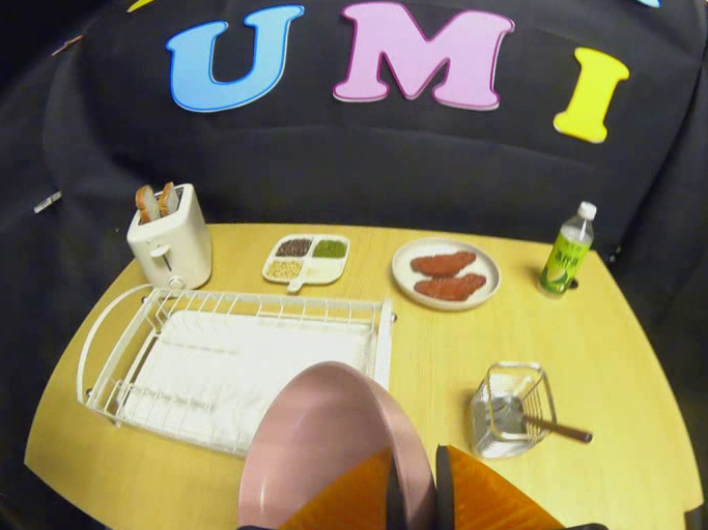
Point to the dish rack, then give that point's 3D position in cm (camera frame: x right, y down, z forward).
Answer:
[211, 362], at (-21.8, 15.4, 45.6)

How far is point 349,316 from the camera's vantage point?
0.510m

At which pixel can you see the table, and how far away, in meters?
(635, 362), 0.402 meters

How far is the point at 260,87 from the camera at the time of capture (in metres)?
0.631

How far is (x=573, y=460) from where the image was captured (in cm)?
28.7

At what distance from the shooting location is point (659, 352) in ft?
2.239

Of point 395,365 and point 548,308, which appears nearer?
point 395,365

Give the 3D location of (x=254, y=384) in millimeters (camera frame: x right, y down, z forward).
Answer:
(-141, 176, 419)

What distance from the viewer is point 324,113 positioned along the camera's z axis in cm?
67.2

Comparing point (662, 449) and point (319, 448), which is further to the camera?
point (662, 449)

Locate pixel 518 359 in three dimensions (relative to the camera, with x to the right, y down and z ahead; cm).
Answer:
(24.0, 15.7, 43.8)

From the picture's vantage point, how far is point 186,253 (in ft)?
1.836

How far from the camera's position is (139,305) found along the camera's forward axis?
22.63 inches

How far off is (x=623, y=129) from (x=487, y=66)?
0.396 metres

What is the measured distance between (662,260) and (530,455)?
2.723ft

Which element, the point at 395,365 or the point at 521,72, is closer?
the point at 395,365

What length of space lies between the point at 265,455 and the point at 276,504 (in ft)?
0.132

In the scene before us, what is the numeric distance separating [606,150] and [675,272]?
0.450m

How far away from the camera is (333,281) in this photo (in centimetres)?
60.2
